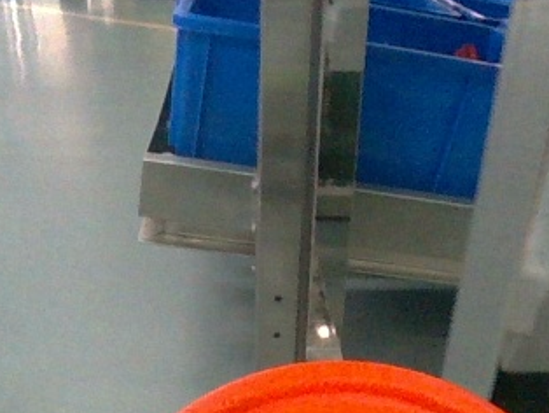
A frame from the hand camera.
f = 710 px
Measured in 3D, the distance from pixel (319, 97) to pixel (326, 32) is six centimetres.
The straight-line distance between pixel (273, 70) and pixel (336, 398) is sixty-six centimetres.
Of pixel (219, 35) and pixel (336, 398), the camera is farther from pixel (219, 35).
In terms of distance to the camera, between pixel (479, 412) and pixel (280, 233) the larger belongs to pixel (280, 233).
